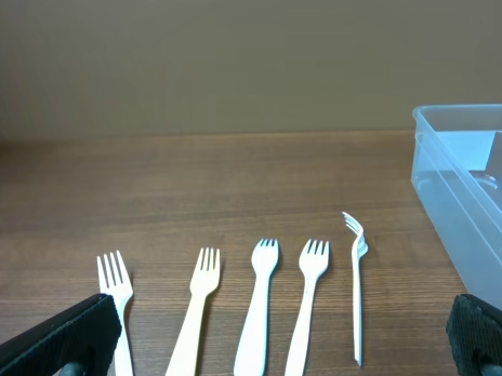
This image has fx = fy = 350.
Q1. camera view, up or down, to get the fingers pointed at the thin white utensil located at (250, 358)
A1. down

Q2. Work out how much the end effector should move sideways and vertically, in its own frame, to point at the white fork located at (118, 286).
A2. 16 cm to the left and 15 cm down

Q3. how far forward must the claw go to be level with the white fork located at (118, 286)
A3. 18 cm

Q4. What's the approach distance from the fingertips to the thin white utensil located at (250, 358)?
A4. 11 cm

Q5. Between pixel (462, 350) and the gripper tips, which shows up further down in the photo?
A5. pixel (462, 350)

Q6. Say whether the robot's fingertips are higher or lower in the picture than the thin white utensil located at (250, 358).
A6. higher

